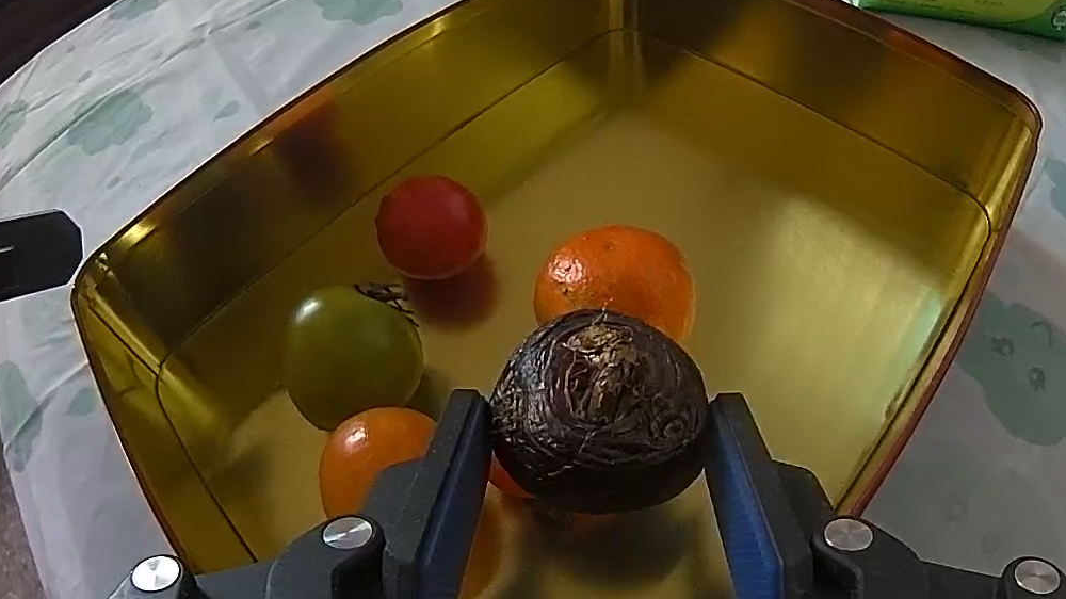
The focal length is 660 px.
Query: Does nudging the dark brown fruit @ (599, 408) on its left side, as the camera sees it, move it farther or closer, relative to the green tomato @ (351, 351)? Return JSON.
Result: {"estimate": "farther"}
Query: Which sits closer to the frame's right border: the green tomato @ (351, 351) or the dark brown fruit @ (599, 408)? Return JSON.
Result: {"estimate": "the dark brown fruit"}
